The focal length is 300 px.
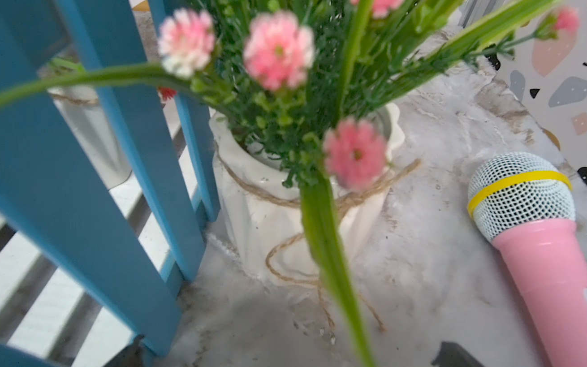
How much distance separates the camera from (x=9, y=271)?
14.4 cm

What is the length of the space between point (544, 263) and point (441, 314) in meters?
0.056

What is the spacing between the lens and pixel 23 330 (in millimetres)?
129

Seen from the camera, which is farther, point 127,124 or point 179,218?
point 179,218

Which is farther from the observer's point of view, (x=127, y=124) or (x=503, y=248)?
(x=503, y=248)

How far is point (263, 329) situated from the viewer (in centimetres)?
15.3

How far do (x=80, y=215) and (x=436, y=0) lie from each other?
99 millimetres

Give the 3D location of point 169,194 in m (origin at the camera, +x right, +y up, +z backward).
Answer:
(-0.050, -0.004, -0.121)

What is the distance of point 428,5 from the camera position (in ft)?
0.236

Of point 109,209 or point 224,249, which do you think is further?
point 224,249

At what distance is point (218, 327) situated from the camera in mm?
152

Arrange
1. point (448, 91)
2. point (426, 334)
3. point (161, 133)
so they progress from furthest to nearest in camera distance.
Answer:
point (448, 91) → point (426, 334) → point (161, 133)

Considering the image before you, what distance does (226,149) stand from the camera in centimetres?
11.7

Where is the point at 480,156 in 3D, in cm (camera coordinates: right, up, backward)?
(15.0, 2.0, -24.3)

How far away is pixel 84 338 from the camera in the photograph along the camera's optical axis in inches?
5.26

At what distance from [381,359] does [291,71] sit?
0.148 metres

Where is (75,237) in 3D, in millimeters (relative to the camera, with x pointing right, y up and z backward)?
(-54, -12, -75)

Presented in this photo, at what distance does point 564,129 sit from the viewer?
304mm

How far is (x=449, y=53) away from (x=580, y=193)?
19.8 centimetres

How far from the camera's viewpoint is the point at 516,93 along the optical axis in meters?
0.362

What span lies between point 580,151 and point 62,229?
0.397m

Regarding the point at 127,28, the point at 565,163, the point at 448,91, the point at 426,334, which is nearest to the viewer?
the point at 127,28

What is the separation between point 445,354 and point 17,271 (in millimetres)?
188
